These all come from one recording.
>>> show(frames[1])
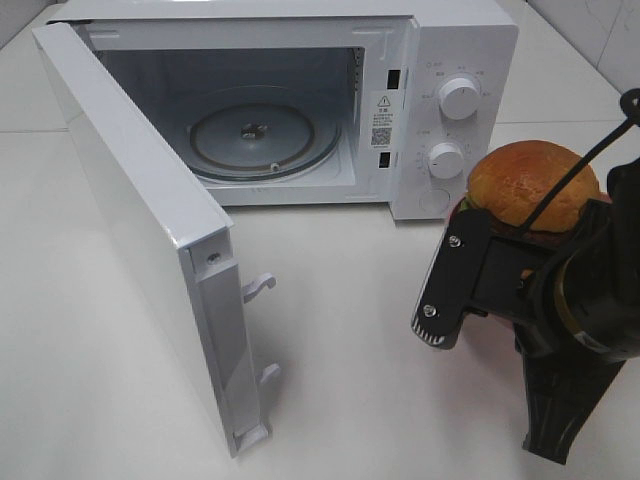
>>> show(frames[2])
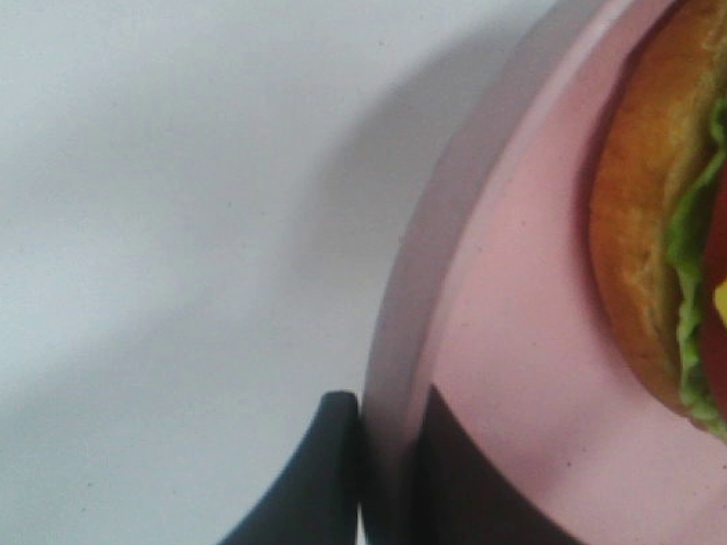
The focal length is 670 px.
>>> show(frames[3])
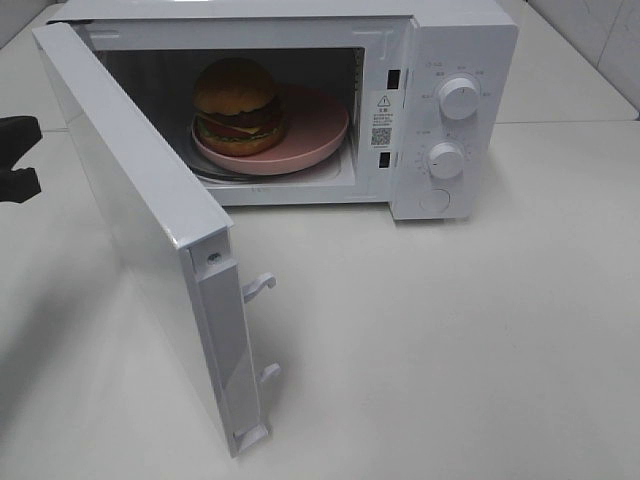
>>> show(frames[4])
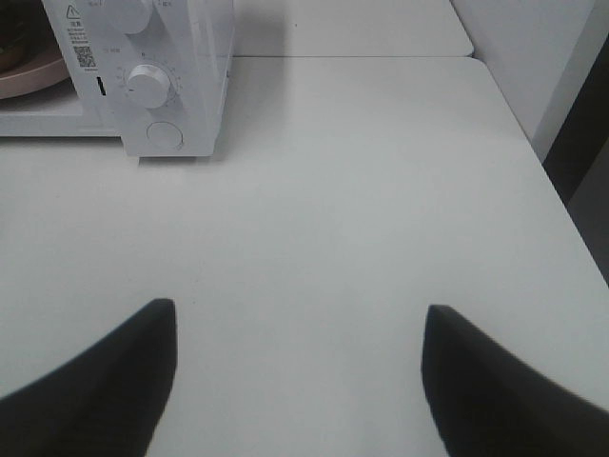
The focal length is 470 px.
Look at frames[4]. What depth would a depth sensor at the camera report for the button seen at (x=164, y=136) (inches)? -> about 19.4 inches
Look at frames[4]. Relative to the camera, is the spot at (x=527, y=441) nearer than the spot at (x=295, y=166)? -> yes
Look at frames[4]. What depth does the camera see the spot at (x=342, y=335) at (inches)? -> about 14.8 inches
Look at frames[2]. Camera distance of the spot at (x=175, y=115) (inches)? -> about 7.0 inches
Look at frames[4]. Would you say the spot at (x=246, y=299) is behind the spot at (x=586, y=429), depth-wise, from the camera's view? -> yes
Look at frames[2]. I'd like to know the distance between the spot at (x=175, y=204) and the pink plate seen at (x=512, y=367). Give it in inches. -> about 4.0 inches
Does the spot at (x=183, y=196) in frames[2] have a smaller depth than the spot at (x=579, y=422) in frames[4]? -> no
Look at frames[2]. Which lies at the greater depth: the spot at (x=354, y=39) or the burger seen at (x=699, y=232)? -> the spot at (x=354, y=39)
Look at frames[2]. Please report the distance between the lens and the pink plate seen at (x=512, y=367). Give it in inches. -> about 5.6 inches
